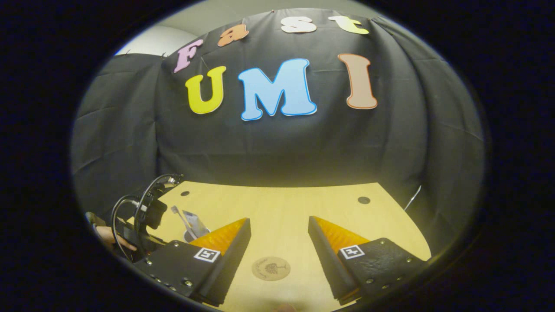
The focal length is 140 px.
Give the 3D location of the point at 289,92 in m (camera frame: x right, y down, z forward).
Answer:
(0.052, -0.328, 0.538)

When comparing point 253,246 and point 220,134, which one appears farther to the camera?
point 220,134

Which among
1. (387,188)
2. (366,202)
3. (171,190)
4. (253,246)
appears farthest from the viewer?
(171,190)

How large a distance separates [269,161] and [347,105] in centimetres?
47.0

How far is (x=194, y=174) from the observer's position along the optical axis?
2.723 ft

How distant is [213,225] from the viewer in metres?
0.405

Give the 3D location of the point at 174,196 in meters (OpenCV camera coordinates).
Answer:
(-0.562, 0.228, 0.575)

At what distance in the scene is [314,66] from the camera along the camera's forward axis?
456 millimetres

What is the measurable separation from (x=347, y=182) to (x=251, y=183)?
1.679ft

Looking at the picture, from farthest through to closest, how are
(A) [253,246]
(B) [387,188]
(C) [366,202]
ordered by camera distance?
(B) [387,188]
(C) [366,202]
(A) [253,246]

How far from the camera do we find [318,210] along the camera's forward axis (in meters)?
0.469

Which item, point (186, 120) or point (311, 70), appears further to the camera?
point (186, 120)

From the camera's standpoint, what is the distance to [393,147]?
1.566ft

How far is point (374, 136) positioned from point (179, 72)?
1288 millimetres

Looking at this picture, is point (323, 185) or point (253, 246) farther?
point (323, 185)

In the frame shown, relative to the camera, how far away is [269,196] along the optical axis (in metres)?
0.597

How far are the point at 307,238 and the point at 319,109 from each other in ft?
1.766

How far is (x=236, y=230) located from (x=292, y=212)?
1.292 ft

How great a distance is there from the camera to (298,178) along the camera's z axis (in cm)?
67.5

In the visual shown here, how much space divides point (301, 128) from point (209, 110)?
0.526 m

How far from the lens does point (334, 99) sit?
0.490 m

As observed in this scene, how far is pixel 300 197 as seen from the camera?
567 mm

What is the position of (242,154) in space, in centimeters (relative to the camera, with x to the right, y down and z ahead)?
(-18.4, -3.2, 71.3)
